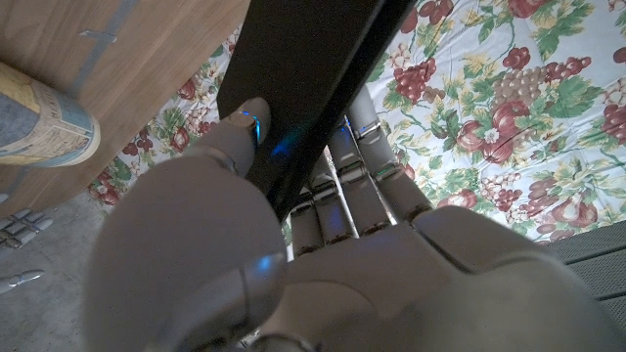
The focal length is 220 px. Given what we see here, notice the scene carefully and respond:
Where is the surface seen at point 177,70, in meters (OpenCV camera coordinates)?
(-0.331, -0.258, 0.542)

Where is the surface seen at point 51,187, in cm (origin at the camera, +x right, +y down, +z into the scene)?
(-78.8, 1.0, 66.1)

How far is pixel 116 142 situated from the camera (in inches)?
26.41

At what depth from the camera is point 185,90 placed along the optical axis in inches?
24.95

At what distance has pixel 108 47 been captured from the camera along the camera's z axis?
356 millimetres

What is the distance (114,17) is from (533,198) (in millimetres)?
891

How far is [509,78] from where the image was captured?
0.46 m

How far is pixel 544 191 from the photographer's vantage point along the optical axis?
20.39 inches

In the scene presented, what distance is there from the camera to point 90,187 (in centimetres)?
86.2

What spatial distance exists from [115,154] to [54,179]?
0.533ft

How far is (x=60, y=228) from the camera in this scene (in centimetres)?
78.7

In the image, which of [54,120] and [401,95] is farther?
[401,95]

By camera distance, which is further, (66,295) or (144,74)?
(66,295)

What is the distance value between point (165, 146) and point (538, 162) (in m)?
1.04

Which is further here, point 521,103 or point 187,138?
point 187,138

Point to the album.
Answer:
(304, 83)

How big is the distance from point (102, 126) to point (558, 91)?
3.424ft

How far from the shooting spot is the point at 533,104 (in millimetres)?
467
